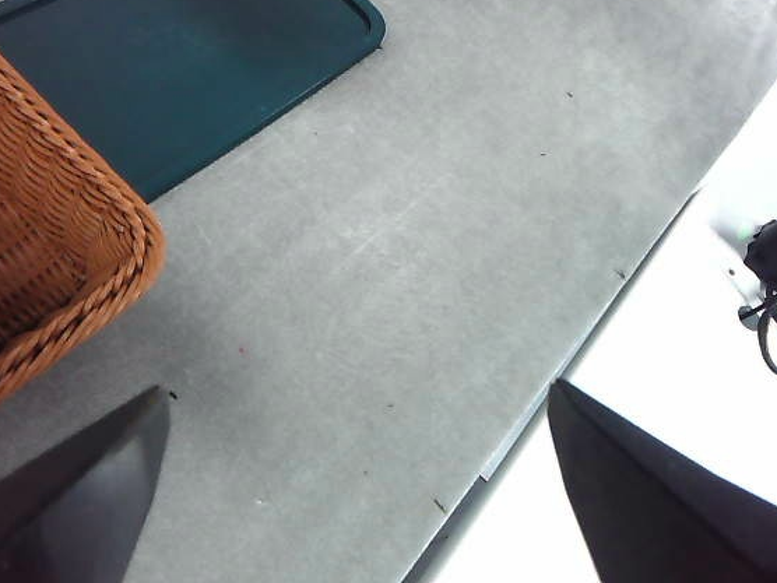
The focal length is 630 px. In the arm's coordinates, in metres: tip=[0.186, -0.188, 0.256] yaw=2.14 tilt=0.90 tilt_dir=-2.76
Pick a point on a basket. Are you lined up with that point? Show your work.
Basket: pixel (66, 246)
Where the gripper would land, going straight down: (254, 533)
Gap right in the picture ≈ -0.115 m
Gap up in the picture ≈ 0.136 m
Picture right, in the arm's axes = (cos(yaw), sin(yaw)) = (cos(2.14), sin(2.14)) = (-0.539, 0.842)
Picture up, in the arm's axes = (-sin(yaw), cos(yaw)) = (-0.842, -0.539)
Move = gap right × picture right + gap up × picture up = -0.115 × (-0.539, 0.842) + 0.136 × (-0.842, -0.539) = (-0.053, -0.170) m
Goal = tip + move = (0.186, -0.188) + (-0.053, -0.170) = (0.133, -0.358) m
Length of the move = √((-0.053)² + (-0.170)²) = 0.178 m
Lined up (within 0.02 m)? 0.178 ≥ 0.02, so no
